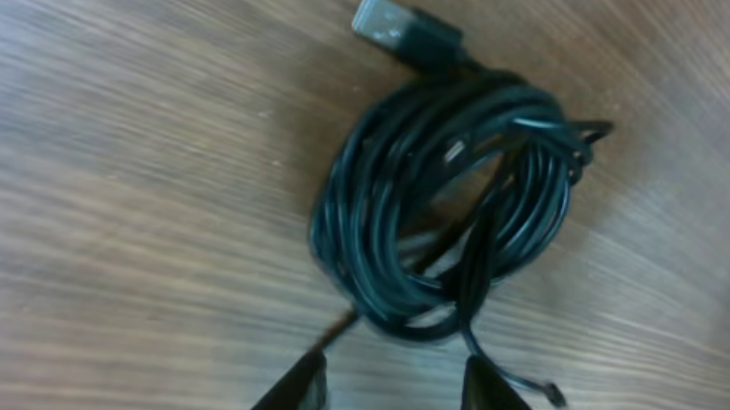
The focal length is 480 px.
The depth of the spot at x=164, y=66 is 12.6 cm.
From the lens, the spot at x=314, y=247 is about 16.1 cm away.
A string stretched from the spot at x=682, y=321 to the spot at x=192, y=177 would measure 29.6 cm.
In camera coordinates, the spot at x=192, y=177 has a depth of 14.0 cm.
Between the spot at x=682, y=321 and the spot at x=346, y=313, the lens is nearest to the spot at x=346, y=313.
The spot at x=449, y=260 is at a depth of 18.2 cm.
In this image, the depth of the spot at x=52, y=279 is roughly 14.0 cm.
